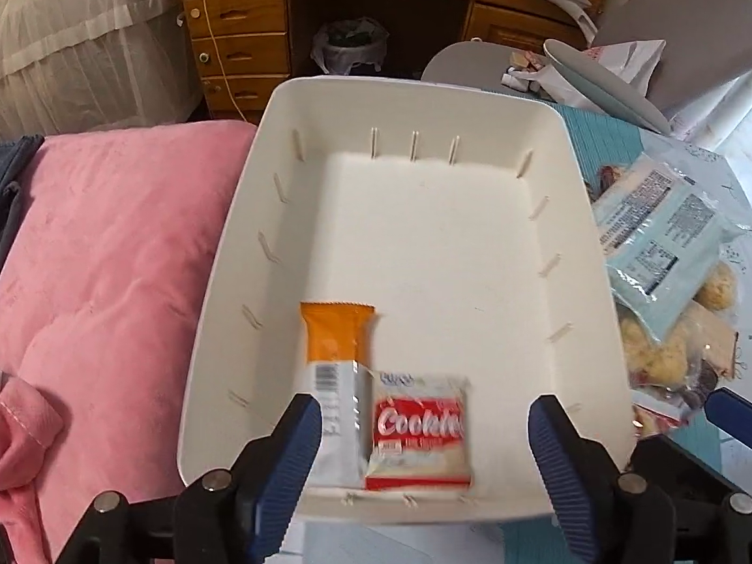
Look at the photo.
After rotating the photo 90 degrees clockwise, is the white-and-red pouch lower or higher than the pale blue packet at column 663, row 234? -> higher
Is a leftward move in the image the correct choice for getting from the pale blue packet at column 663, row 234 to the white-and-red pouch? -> yes
